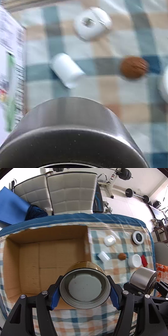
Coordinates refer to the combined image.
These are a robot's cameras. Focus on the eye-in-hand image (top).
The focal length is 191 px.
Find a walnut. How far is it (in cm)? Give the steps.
Pixel: (134, 67)
Edges: (134, 56), (134, 80)
Apparent span = 80 − 56 = 24 px
True span ≈ 3.2 cm
Depth = focal length × true span ÷ apparent span = 191 × 3.2 ÷ 24 = 25.5 cm
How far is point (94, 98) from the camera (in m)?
0.27
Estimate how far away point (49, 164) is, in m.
0.07
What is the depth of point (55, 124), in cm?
6.8
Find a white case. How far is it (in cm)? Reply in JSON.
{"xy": [92, 23], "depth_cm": 26.4}
